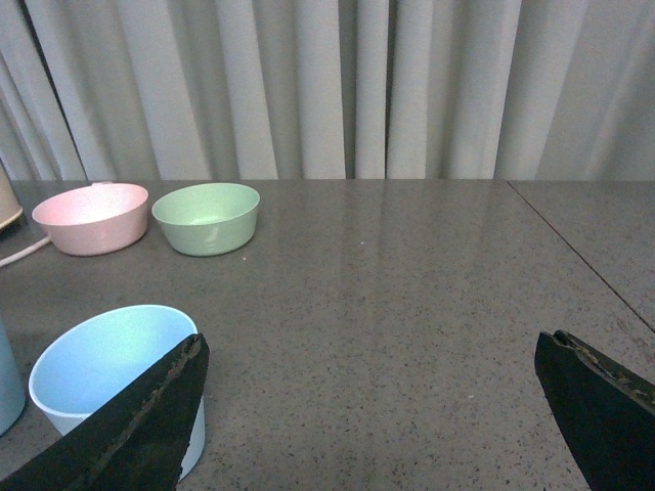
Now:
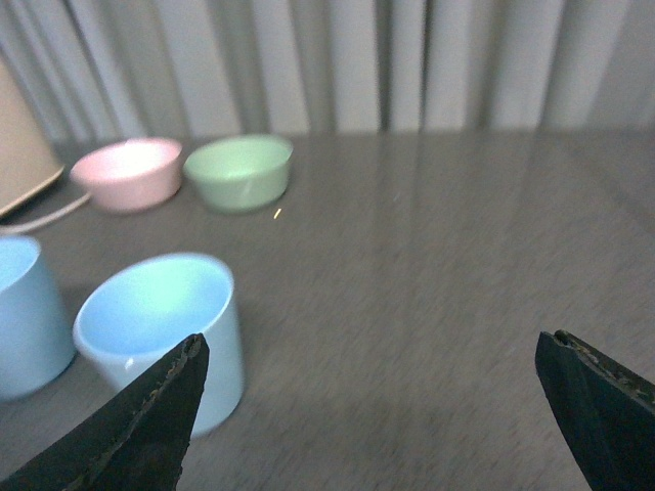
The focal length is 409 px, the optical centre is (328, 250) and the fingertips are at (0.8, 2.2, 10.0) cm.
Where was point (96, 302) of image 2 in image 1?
[53, 352]
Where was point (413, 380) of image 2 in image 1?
[377, 429]
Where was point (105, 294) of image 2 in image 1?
[63, 343]
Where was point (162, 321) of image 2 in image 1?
[121, 372]
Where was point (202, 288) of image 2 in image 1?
[164, 338]
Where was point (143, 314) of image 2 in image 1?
[101, 366]
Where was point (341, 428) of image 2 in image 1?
[305, 481]
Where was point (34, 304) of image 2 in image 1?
out of view
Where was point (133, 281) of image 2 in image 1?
[93, 330]
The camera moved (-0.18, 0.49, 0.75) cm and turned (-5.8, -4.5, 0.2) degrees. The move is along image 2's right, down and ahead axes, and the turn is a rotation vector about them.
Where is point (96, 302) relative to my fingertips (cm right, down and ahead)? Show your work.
Same point in image 1: (53, 352)
Lens distortion: small
Corrected for the turn = (53, 352) rotated by (5.8, 4.5, -0.2) degrees = (102, 306)
Shift in x = 102 − 96 = 6 px, too small to triangulate
Depth ≈ 22.8 cm
Right of the camera = (x − centre x) × depth / focal length = (96 − 328) × 22.8 / 409 = -12.9 cm
Down from the camera = (y − centre y) × depth / focal length = (302 − 250) × 22.8 / 409 = 2.9 cm
Offset = (right, down, depth) − fingertips = (-12.9, 2.9, 22.8) − (0.8, 2.2, 10.0) = (-13.7, 0.7, 12.8) cm
If I closed now, would that point be between the fingertips? no
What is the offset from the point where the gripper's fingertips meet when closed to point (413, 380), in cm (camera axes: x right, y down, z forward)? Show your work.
Same point in image 1: (377, 429)
Lens distortion: small
Corrected for the turn = (377, 429) rotated by (5.8, 4.5, -0.2) degrees = (408, 383)
Shift in x = 408 − 413 = -5 px, too small to triangulate
Depth ≈ 26.9 cm
Right of the camera = (x − centre x) × depth / focal length = (413 − 328) × 26.9 / 409 = 5.6 cm
Down from the camera = (y − centre y) × depth / focal length = (380 − 250) × 26.9 / 409 = 8.6 cm
Offset = (right, down, depth) − fingertips = (5.6, 8.6, 26.9) − (0.8, 2.2, 10.0) = (4.8, 6.4, 16.9) cm
If I closed now, would that point be between the fingertips? no
